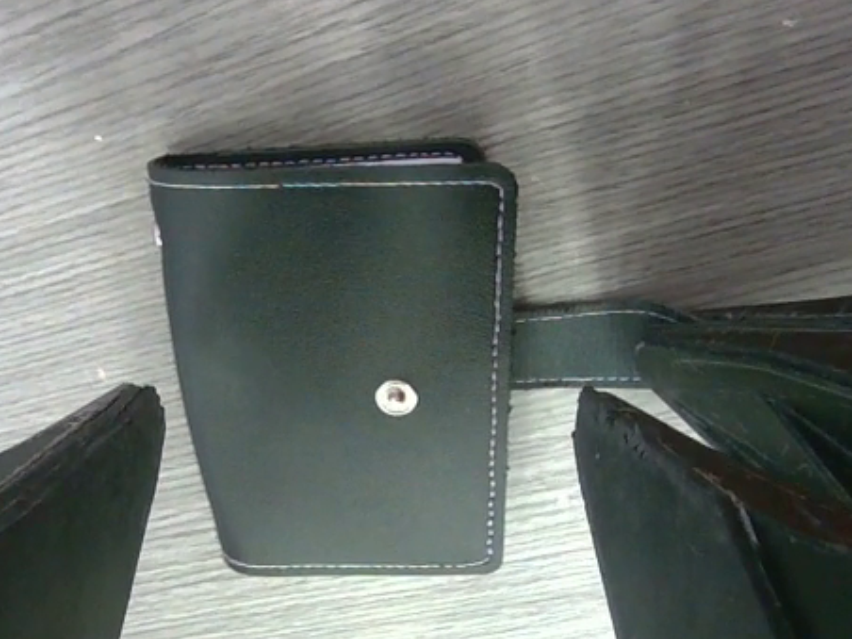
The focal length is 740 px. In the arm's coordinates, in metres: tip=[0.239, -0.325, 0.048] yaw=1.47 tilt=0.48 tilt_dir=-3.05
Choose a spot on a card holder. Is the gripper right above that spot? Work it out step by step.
Card holder: at (336, 279)
Spot straight below the gripper: (373, 373)
Offset right in the image ≈ -0.008 m
Offset up in the image ≈ 0.021 m
Image right, in the arm's axes = (cos(yaw), sin(yaw)) = (cos(1.47), sin(1.47)) = (0.101, 0.995)
Image up, in the arm's axes = (-sin(yaw), cos(yaw)) = (-0.995, 0.101)
Move = offset right * image right + offset up * image up = -0.008 * (0.101, 0.995) + 0.021 * (-0.995, 0.101) = (-0.022, -0.006) m
Goal = tip + move = (0.239, -0.325) + (-0.022, -0.006) = (0.217, -0.331) m
Distance to move = sqrt((-0.022)^2 + (-0.006)^2) = 0.023 m
Lined up (within 0.02 m)? 0.023 >= 0.02, so no
